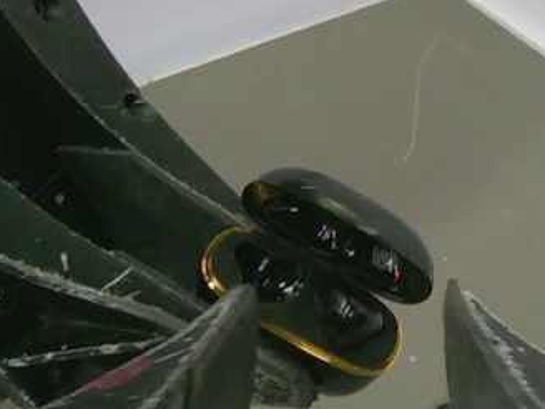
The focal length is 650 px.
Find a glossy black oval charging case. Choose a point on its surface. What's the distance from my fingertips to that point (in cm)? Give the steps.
Where the fingertips would meet: pixel (350, 303), depth ≈ 14.9 cm
Glossy black oval charging case: pixel (328, 251), depth ≈ 16.2 cm
Ahead = object depth - fingertip depth = 16.2 - 14.9 = 1.3 cm
Right of the fingertips ≈ -0.6 cm
Down from the fingertips ≈ -1.1 cm
Total distance = √(ahead² + right² + down²) = √(1.3² + (-0.6)² + (-1.1)²) = 1.8 cm
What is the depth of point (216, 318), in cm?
11.9
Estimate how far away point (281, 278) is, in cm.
16.0
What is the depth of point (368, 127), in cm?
68.5
